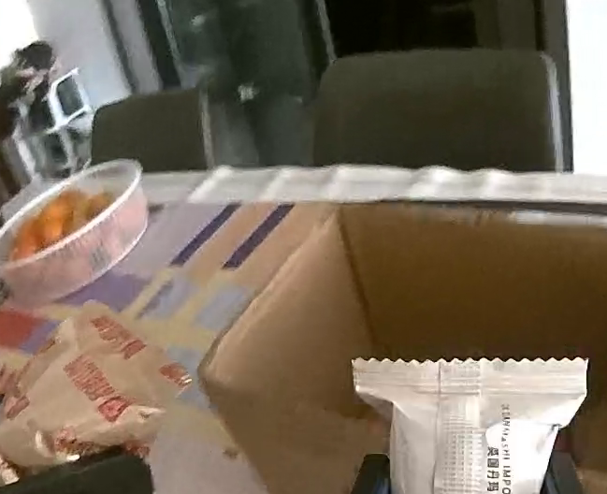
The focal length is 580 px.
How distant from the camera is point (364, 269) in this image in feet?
1.204

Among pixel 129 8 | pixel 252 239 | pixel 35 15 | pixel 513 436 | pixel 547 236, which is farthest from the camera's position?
pixel 35 15

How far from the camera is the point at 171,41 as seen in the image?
1.996m

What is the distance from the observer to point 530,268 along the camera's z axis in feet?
0.963

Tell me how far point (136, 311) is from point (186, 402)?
183 millimetres

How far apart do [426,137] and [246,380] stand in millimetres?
587

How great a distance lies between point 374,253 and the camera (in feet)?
1.159

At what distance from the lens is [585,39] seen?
1156mm

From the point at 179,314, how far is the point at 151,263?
0.468ft

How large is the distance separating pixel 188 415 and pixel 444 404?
1.280 feet

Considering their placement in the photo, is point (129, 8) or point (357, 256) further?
point (129, 8)

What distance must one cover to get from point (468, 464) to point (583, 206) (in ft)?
1.733

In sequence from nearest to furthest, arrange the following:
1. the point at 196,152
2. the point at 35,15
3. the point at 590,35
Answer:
the point at 196,152 → the point at 590,35 → the point at 35,15

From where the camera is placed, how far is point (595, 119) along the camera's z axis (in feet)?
4.087

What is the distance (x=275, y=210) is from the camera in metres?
0.721

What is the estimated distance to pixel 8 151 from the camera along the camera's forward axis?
2.224 meters

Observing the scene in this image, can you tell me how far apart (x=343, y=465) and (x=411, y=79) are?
667 millimetres

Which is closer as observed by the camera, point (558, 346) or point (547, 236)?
point (547, 236)

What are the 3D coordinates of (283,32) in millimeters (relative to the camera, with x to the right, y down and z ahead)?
(-93, -681, 1764)

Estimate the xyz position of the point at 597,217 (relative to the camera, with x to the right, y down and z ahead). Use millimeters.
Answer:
(291, -35, 524)

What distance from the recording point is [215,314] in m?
0.568

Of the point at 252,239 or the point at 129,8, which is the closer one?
the point at 252,239

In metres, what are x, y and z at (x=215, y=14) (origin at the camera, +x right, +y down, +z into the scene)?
(-0.339, -0.789, 1.864)
